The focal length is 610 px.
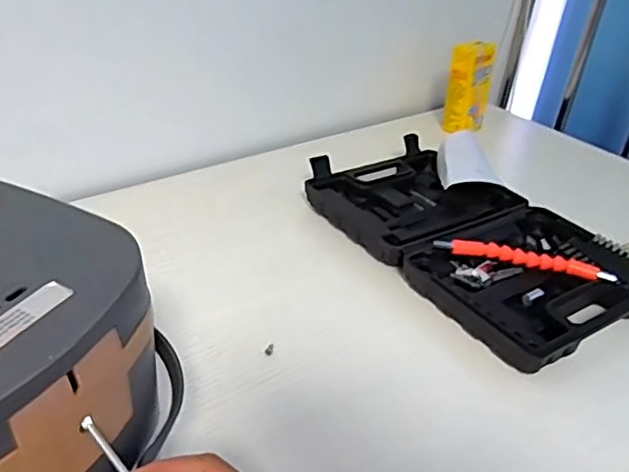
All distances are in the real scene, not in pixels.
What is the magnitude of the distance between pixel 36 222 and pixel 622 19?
3.249 feet

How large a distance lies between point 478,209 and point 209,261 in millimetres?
320

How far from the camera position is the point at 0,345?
251 millimetres

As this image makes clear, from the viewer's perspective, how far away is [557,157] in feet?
3.590

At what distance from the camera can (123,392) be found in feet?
0.990

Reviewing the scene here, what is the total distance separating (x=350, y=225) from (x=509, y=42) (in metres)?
0.645

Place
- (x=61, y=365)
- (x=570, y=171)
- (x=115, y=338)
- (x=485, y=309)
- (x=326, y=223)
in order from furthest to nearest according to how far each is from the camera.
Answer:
(x=570, y=171)
(x=326, y=223)
(x=485, y=309)
(x=115, y=338)
(x=61, y=365)

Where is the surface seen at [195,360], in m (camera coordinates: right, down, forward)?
(-0.099, 0.103, 0.503)

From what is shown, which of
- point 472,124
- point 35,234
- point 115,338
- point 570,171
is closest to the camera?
point 115,338

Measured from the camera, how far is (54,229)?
1.064ft

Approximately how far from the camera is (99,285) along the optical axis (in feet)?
0.940

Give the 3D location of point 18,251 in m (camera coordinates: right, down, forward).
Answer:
(-0.152, 0.008, 0.306)

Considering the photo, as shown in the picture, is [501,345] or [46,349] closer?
[46,349]

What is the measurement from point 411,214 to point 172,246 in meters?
0.268

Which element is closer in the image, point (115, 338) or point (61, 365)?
point (61, 365)

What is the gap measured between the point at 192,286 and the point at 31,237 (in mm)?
278

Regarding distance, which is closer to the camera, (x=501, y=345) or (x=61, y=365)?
(x=61, y=365)

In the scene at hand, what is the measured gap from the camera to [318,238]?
69.4cm

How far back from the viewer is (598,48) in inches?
41.03

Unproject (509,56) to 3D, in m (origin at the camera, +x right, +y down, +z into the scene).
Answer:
(0.354, -0.327, 1.135)

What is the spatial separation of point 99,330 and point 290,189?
20.42 inches

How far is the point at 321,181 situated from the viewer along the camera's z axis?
0.722 meters

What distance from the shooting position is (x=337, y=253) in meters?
0.673
